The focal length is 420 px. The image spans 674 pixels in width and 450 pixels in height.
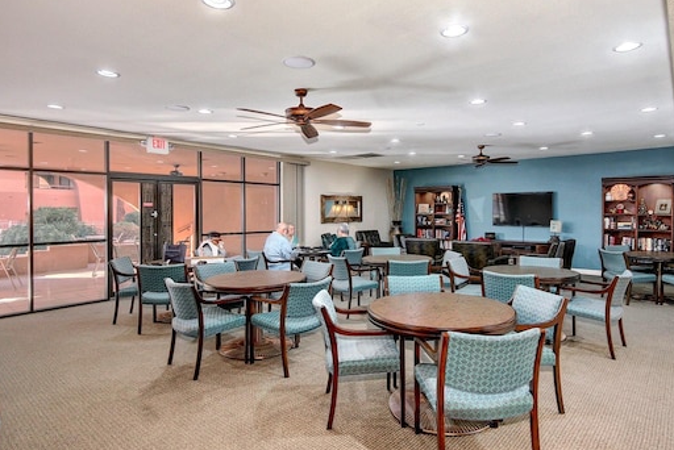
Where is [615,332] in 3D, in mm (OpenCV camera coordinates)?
(3407, 1308, 5058)

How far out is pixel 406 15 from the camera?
2.67 meters

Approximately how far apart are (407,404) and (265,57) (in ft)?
9.86

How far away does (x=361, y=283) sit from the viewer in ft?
19.2

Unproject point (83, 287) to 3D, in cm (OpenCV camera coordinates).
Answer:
(-453, 111, 778)

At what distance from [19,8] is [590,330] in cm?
620

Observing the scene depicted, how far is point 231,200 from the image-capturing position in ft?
30.4

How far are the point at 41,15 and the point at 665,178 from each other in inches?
413

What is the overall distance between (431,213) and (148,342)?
30.1 ft

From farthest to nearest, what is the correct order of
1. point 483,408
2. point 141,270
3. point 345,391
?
point 141,270 > point 345,391 > point 483,408

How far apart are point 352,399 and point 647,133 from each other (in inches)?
271

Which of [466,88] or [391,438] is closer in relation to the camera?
[391,438]

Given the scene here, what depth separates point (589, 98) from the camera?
4.68 meters

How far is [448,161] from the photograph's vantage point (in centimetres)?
1107

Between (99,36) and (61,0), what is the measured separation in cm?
54

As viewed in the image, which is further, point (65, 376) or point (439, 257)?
point (439, 257)

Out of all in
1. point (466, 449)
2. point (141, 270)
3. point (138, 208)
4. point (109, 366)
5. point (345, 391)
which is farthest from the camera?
point (138, 208)

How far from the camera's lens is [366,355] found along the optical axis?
2.98m

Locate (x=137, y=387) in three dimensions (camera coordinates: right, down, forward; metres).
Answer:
(-1.69, 1.38, 3.70)

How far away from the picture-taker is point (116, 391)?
11.9 ft

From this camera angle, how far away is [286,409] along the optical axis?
3.24 meters

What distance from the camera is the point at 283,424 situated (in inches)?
119

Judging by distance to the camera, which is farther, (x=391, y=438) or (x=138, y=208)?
(x=138, y=208)
